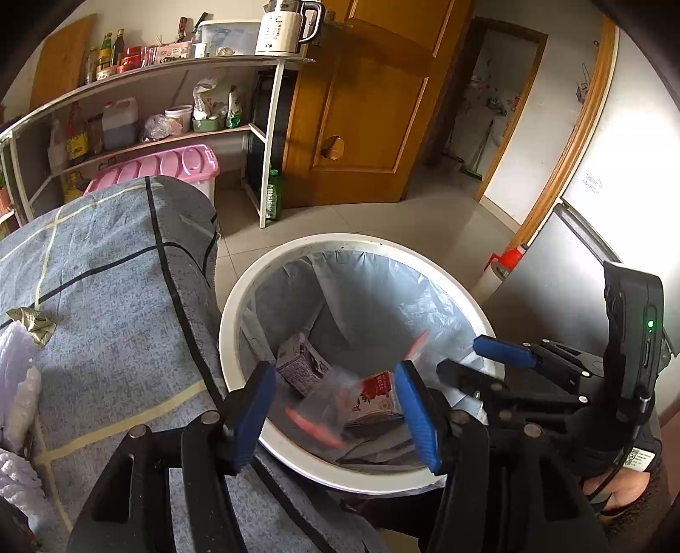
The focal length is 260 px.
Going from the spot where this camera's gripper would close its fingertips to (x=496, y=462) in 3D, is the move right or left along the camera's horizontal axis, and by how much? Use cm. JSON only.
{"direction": "right", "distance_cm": 5.1}

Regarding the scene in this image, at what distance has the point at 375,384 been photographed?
11.07 inches

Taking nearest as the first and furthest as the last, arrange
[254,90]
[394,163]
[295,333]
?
[295,333]
[254,90]
[394,163]

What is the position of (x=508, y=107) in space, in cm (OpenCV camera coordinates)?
(224.0, -248.8, 216.1)

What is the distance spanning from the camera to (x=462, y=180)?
8.247ft

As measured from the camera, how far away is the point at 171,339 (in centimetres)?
15.3

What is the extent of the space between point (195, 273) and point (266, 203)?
0.928m

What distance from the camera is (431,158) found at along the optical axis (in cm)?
244.5

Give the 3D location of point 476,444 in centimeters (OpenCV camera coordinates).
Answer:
(4.1, 4.3, 6.1)

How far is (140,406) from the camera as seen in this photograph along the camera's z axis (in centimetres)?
11.9

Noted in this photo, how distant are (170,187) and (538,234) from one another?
74.6 centimetres

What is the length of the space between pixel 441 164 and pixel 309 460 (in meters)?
3.085

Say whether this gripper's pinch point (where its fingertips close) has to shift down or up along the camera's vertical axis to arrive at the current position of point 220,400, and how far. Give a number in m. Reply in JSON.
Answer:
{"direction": "down", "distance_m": 0.027}

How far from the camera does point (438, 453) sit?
0.064 meters

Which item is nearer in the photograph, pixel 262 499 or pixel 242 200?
pixel 262 499

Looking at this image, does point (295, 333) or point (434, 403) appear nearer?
point (434, 403)

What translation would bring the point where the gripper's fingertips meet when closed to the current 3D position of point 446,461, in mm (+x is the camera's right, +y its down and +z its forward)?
(32, 13, -70)

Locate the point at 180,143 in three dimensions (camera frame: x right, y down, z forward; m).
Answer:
(-0.681, -0.672, 0.841)

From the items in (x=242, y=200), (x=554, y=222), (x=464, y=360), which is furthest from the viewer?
(x=242, y=200)

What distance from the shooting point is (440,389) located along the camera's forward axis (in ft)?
0.810

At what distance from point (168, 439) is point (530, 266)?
70.4cm

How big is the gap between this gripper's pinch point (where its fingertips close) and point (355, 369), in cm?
21.5

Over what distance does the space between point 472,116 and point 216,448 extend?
353.3cm

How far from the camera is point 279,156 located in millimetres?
1038

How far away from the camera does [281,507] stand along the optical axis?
0.346 ft

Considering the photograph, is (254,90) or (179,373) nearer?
(179,373)

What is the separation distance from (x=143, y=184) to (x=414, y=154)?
4.607 feet
